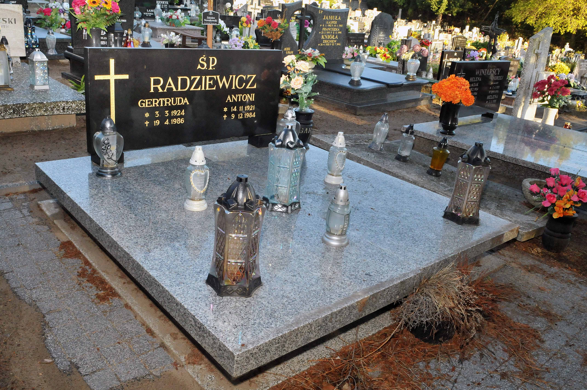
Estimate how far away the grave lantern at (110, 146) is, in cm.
218.1
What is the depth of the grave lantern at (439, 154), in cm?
257.9
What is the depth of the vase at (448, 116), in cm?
288.2
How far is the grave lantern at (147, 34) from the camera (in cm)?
545.0
